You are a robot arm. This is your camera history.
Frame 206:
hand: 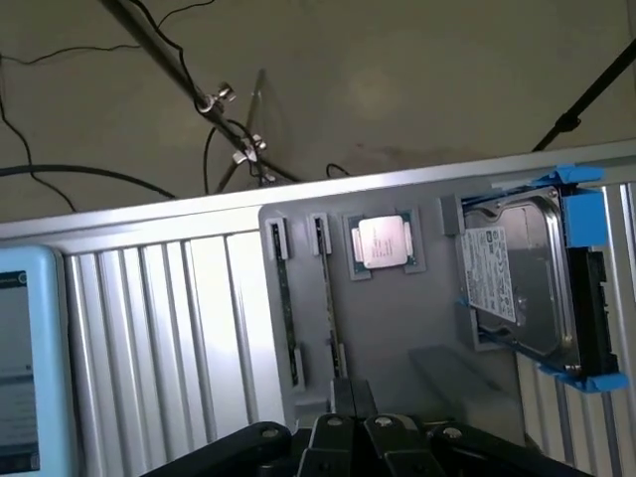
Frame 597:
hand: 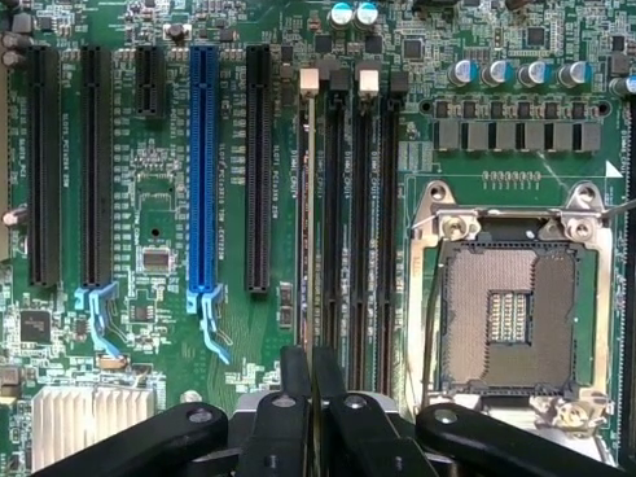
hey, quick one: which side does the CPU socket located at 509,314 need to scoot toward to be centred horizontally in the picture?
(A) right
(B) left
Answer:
B
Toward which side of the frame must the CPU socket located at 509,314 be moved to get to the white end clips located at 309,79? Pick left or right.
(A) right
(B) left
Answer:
B
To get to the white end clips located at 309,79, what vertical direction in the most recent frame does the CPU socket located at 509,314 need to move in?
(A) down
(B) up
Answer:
B
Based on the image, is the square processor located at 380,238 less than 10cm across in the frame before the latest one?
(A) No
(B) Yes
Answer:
B
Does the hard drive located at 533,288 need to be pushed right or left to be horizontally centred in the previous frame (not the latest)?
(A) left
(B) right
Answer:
A
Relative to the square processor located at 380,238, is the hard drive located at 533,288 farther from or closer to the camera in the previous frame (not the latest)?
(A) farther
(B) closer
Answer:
B
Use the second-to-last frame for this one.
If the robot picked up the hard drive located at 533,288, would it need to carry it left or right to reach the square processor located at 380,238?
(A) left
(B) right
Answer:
A
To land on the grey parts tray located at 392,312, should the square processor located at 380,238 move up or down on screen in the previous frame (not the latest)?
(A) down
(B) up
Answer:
A
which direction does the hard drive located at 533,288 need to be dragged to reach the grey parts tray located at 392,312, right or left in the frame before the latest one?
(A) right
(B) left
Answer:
B
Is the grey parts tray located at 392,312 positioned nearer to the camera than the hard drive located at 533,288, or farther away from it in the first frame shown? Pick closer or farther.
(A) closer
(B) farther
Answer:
B
